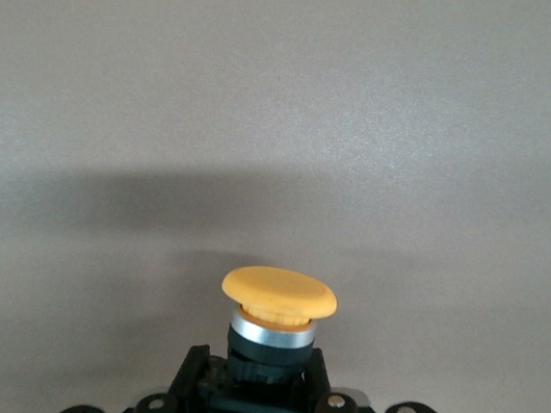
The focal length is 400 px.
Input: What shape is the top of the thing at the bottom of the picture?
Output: It is round and wide, a bit like a mushroom cap.
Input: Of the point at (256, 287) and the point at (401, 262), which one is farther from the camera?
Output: the point at (401, 262)
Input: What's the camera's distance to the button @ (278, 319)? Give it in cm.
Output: 13.0 cm
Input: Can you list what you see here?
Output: I see a yellow-orange button-like cap with a silver ring on a black mount with screws, in front of a plain grey surface.
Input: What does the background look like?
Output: a plain, smooth grey surface with soft shadows
